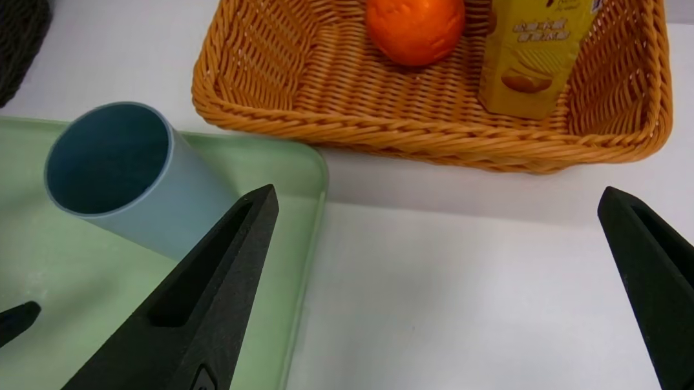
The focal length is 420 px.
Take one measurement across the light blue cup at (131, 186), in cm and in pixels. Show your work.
True size ≈ 6.3 cm
Opposite edges: (96, 225), (179, 133)
Apparent size = √((179 - 96)² + (225 - 133)²) = 124 px
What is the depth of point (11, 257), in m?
0.322
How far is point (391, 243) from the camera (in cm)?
31.4
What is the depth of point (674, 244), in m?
0.091
